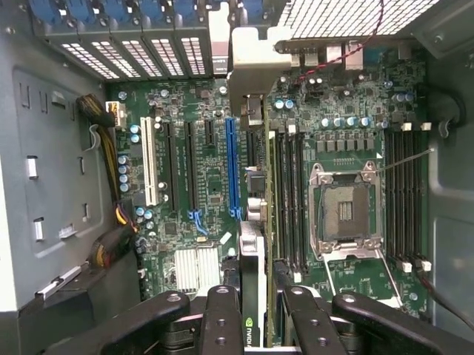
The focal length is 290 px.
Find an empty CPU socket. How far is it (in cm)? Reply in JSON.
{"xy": [344, 211], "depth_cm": 30.6}
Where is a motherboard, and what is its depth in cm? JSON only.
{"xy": [207, 185], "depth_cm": 29.9}
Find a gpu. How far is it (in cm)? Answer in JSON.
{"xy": [252, 266], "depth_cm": 13.3}
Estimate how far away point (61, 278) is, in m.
0.195
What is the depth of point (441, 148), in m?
0.294
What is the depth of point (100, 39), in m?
0.190
